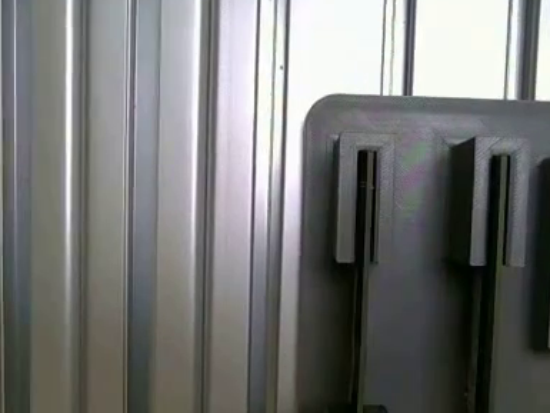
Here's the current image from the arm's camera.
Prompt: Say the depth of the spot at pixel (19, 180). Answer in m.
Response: 0.187 metres

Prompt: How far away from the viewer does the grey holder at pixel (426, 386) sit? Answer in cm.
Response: 17.0 centimetres

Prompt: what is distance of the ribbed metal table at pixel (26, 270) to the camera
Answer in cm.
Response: 18.6 centimetres

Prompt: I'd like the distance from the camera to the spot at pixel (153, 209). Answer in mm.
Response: 184 millimetres

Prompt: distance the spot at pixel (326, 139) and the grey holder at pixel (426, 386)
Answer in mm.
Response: 83 millimetres

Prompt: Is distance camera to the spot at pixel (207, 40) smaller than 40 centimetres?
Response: yes

